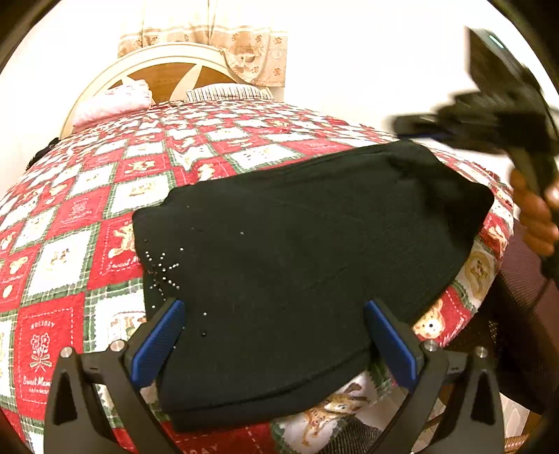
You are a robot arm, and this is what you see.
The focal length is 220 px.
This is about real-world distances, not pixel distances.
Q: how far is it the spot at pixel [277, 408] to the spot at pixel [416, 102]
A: about 168.0 centimetres
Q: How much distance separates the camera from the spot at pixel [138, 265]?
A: about 13.4 centimetres
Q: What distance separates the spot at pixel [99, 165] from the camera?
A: about 29.2 centimetres
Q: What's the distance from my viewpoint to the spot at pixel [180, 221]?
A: about 15.6 centimetres
